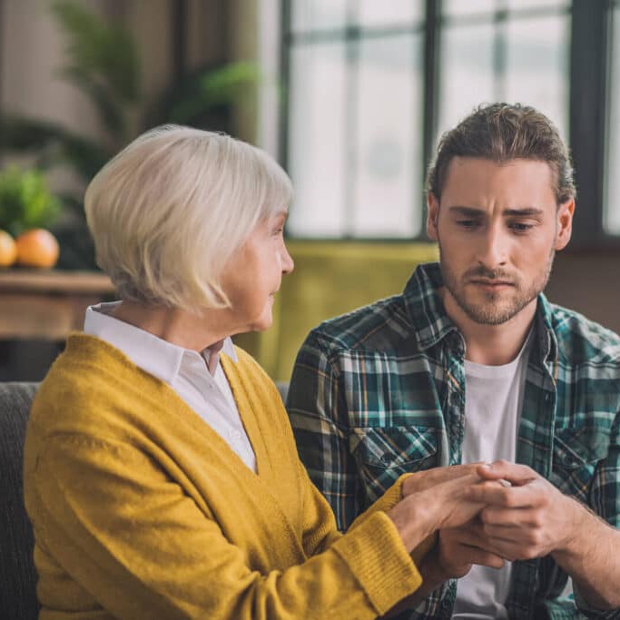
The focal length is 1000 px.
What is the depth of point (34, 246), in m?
3.254
